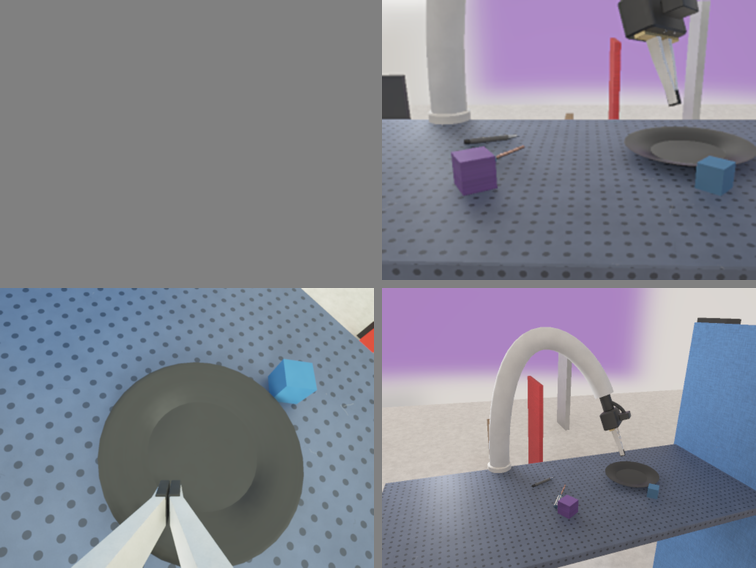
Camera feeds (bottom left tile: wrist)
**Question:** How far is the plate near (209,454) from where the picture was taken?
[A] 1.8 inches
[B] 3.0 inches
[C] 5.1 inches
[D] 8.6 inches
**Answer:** [D]

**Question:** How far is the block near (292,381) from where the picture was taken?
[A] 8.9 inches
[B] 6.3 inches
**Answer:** [A]

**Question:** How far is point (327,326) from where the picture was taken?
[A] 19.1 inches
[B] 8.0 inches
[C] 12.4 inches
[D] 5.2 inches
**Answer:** [C]

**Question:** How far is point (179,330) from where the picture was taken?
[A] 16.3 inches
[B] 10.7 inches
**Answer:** [B]

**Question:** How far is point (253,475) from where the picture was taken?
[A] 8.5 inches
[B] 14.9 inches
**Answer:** [A]

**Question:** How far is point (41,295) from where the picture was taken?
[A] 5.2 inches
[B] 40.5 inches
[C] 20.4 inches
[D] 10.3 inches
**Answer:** [D]

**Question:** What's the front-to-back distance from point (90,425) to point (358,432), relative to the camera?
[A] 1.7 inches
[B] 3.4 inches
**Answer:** [A]

